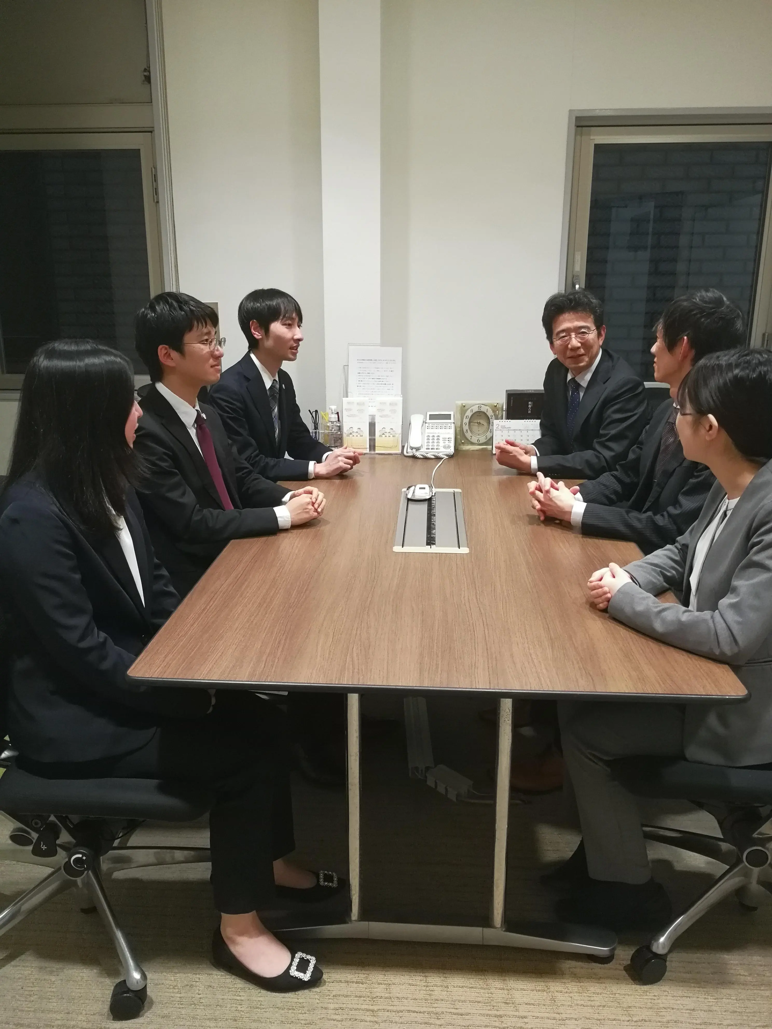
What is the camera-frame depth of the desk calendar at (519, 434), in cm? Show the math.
Edges: (492, 435), (540, 435)
Real size across the view ≈ 18.8 cm
Apparent size = 540 − 492 = 48 px
Focal length ≈ 800 px
Distance = focal length × real size ÷ apparent size = 800 × 18.8 ÷ 48 = 313.3 cm
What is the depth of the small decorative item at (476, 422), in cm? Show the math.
Edges: (454, 417), (502, 417)
Real size across the view ≈ 18.9 cm
Apparent size = 502 − 454 = 48 px
Distance = focal length × real size ÷ apparent size = 800 × 18.9 ÷ 48 = 315.0 cm
